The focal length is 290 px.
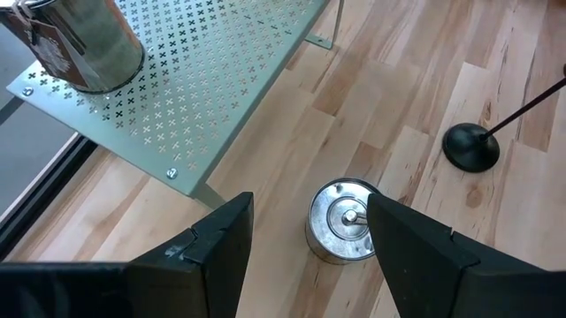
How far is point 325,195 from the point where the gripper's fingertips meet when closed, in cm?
16.4

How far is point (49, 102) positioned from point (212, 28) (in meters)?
0.167

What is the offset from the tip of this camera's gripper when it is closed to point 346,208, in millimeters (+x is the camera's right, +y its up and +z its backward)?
(47, -24, -159)

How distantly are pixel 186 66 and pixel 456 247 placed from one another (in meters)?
0.271

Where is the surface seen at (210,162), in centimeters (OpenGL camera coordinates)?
(-6.0, -0.1, -23.3)

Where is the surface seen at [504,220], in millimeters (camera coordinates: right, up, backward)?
(263, -70, -339)

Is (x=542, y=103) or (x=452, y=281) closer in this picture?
(x=452, y=281)

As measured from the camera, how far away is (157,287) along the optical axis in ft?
0.140

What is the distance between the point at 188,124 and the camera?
0.813 feet

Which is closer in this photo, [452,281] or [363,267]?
[452,281]

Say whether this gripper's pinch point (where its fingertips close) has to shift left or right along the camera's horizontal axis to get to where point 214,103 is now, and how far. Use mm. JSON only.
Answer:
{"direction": "left", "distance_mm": 73}

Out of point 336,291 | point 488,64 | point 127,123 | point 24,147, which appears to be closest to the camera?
point 127,123

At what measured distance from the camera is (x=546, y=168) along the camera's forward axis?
0.362m

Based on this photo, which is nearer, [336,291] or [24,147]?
[336,291]

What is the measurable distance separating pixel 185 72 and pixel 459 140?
0.337 meters

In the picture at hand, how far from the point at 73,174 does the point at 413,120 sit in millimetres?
466

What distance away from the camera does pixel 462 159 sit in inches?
14.17

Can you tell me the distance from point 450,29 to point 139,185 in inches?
20.74

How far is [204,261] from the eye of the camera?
0.199 feet

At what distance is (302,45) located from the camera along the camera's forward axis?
1.495 ft

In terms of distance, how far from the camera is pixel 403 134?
1.273 feet

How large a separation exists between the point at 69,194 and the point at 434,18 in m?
0.607

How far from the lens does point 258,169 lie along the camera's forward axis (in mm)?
376

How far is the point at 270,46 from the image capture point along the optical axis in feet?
0.913

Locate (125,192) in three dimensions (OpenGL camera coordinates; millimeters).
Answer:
(-207, -39, -369)

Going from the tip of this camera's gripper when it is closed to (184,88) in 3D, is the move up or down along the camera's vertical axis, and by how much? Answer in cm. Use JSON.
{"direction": "up", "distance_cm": 8.6}

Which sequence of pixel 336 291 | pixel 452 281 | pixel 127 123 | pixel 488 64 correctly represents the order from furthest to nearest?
pixel 488 64, pixel 336 291, pixel 127 123, pixel 452 281
